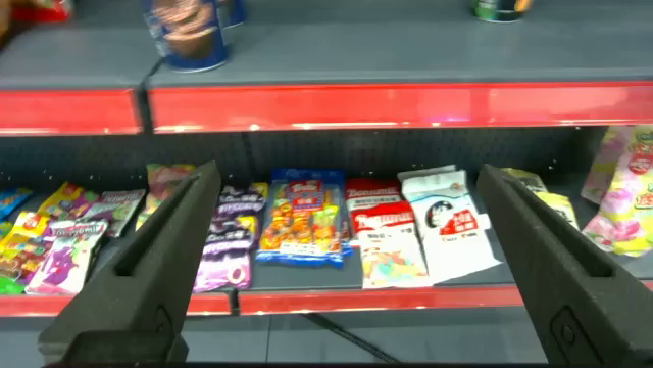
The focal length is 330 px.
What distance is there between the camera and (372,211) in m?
0.670

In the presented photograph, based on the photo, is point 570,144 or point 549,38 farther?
point 570,144

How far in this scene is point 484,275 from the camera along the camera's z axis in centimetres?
62.0

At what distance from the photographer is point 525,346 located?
91.5 centimetres

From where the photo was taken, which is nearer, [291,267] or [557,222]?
[557,222]

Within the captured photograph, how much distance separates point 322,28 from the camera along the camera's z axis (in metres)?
0.393

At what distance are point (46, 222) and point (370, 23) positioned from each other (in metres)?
0.766

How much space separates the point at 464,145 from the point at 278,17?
0.503 m

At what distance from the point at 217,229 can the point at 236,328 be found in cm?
39.8

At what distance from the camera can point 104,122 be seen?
31.3 cm

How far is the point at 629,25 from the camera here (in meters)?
0.387

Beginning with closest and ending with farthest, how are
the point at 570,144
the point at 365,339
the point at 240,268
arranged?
the point at 240,268, the point at 570,144, the point at 365,339

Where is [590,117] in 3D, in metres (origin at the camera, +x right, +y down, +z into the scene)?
(0.248, -0.069, 0.310)

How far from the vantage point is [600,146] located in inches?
27.39

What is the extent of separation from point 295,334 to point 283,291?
1.285 ft

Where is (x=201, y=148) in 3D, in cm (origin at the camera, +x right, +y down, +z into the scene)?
(-27.8, -9.4, 74.3)

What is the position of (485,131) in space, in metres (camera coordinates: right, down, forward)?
(0.343, -0.128, 0.717)

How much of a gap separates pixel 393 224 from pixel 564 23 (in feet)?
1.299

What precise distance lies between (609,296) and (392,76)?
10.51 inches

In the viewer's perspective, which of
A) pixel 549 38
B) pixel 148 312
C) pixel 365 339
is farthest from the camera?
pixel 365 339

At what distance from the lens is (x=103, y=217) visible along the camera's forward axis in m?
0.713

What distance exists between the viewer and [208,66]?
0.317 m

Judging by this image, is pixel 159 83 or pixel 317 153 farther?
pixel 317 153
